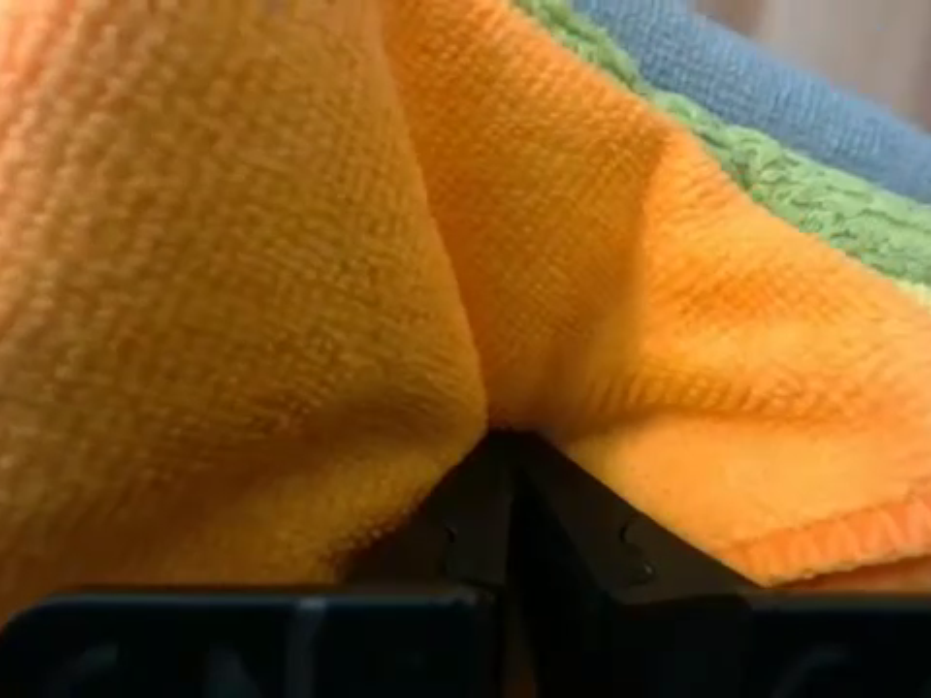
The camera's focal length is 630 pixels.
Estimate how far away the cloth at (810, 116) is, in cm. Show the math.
Actual size ≈ 1.4 cm
Edge pixels: (794, 147), (828, 84)
Apparent size = √((828 − 794)² + (147 − 84)²) = 72 px
Depth = focal length × actual size / apparent size = 630 × 1.4 / 72 = 12.2 cm
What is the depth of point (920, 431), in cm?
8.9
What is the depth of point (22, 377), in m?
0.063
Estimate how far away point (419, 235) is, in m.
0.083
